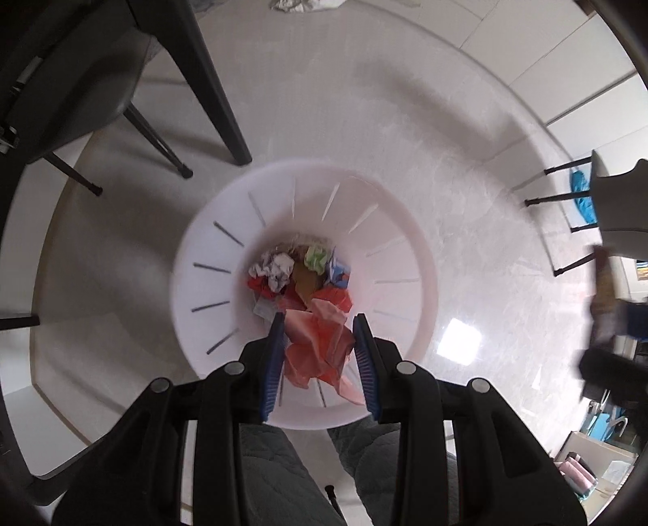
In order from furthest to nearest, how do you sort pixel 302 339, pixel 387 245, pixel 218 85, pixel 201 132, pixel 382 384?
pixel 201 132, pixel 218 85, pixel 387 245, pixel 302 339, pixel 382 384

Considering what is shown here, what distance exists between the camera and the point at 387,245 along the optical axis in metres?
0.315

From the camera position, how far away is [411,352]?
0.243 meters

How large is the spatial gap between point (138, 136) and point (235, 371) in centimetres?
105.1

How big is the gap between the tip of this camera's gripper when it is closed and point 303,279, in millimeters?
249

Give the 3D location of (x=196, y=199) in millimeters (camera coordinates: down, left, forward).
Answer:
(-208, 386, 711)

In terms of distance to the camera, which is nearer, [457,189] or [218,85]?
[218,85]

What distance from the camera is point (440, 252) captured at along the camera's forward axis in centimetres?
79.4

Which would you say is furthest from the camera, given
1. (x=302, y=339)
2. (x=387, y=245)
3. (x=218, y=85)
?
(x=218, y=85)

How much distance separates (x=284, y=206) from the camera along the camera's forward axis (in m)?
0.307

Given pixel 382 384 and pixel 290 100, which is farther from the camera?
pixel 290 100

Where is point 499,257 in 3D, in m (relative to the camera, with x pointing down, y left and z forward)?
(-0.029, -0.752, 0.835)

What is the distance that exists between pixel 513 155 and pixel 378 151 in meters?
0.814

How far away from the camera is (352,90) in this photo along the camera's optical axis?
2.586 feet

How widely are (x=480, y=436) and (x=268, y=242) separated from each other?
1.103 feet

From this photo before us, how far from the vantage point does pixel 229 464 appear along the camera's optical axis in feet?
0.141

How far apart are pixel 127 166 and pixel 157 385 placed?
3.220ft

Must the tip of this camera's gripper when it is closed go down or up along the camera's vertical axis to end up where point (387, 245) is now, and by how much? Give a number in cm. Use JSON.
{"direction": "up", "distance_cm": 5.9}

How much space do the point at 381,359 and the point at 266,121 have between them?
2.815ft

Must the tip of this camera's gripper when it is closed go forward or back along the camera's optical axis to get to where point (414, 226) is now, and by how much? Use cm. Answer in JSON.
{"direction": "forward", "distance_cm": 12.9}

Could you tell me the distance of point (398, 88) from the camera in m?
0.817

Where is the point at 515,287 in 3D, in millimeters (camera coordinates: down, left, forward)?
(101, -869, 844)

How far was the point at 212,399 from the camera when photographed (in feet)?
0.211

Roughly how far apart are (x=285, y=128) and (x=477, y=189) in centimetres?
77.6

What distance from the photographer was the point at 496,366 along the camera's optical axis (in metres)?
0.818

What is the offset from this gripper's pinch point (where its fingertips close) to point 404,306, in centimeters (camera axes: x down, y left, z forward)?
(1.8, -10.7, 16.4)
